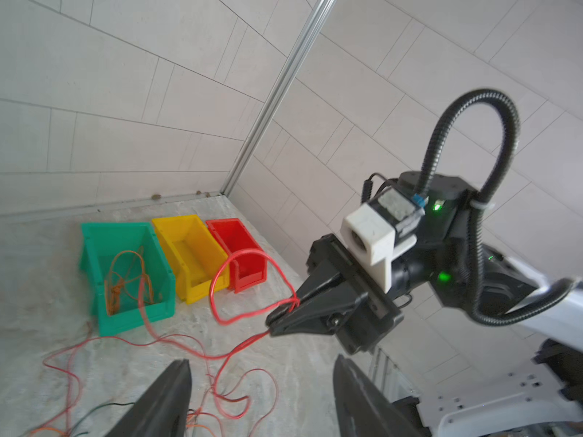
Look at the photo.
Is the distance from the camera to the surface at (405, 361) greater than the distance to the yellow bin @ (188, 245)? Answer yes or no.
Yes.

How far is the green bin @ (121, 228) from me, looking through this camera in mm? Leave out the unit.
425

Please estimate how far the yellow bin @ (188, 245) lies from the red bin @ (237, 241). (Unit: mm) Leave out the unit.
135

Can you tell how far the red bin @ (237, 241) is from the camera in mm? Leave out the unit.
663

